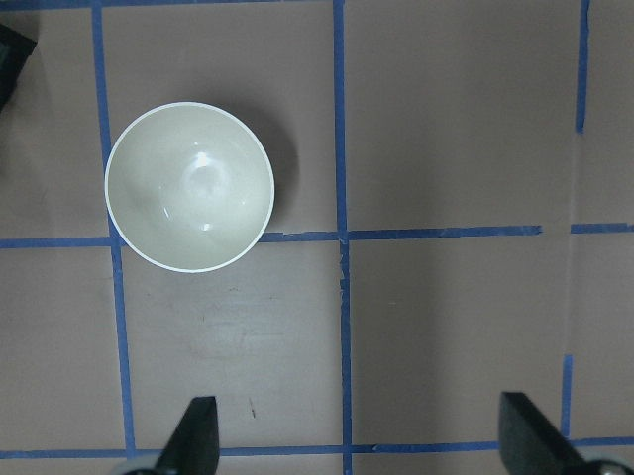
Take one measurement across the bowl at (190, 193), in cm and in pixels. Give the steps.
True size ≈ 15.6 cm
Edges: (189, 102), (189, 272)
Size in the image = 272 - 102 = 170 px
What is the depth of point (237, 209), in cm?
48.1
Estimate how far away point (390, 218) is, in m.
0.478
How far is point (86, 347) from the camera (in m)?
0.497
